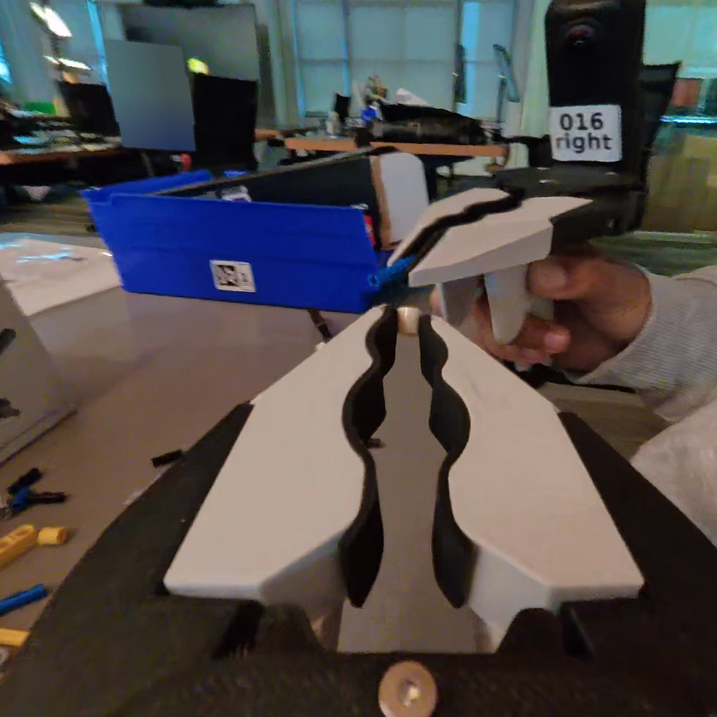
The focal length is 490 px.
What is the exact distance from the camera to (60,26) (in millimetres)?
5425

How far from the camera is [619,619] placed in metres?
0.057

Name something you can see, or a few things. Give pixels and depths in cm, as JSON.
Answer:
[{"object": "blue bin", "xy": [238, 251], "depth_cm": 48.3}, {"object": "blue pin", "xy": [389, 274], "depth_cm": 17.3}]

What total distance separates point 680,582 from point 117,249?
56.0cm

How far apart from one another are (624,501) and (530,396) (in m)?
0.028

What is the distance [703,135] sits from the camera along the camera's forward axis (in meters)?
3.780

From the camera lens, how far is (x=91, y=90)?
3729 mm

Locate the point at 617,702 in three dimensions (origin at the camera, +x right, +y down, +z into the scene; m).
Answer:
(0.027, 0.035, 0.046)

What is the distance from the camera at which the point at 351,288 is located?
467 mm

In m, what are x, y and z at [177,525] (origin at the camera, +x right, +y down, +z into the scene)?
(-0.026, 0.025, 0.076)

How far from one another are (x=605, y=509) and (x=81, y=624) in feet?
0.236

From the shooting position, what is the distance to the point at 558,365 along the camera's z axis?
295 millimetres

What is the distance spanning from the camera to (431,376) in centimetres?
11.8

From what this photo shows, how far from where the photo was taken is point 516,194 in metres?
0.241

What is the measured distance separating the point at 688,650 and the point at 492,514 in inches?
1.12
